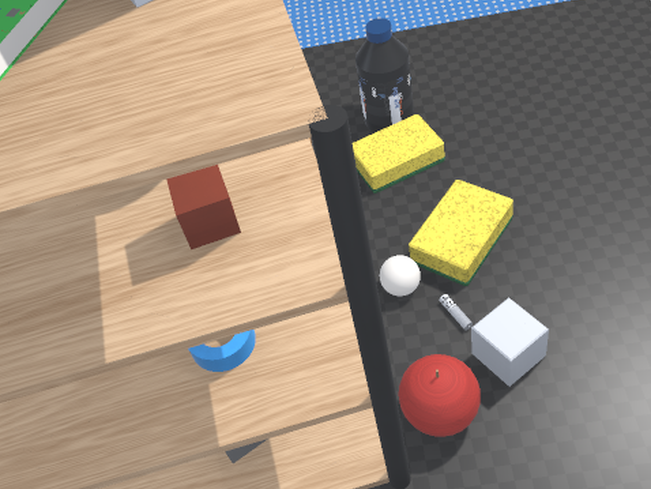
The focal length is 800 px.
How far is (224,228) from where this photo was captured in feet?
1.771

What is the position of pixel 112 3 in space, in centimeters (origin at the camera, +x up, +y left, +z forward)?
(14.8, 13.1, 48.7)

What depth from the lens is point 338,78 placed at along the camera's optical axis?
43.25 inches

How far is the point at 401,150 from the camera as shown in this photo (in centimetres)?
94.9

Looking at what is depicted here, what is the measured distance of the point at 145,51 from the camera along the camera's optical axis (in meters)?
0.451

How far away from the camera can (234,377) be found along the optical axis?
64.6 centimetres

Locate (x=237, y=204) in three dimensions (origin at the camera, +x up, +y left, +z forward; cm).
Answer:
(2.8, 6.2, 56.5)

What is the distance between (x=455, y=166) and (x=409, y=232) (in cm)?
11.3

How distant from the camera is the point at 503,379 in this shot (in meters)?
0.775

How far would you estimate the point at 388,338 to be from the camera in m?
0.828

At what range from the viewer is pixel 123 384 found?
2.159ft

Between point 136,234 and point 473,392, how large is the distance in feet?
1.105

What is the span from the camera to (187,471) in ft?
2.491

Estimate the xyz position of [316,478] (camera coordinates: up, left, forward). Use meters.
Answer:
(-0.213, 0.008, 0.736)
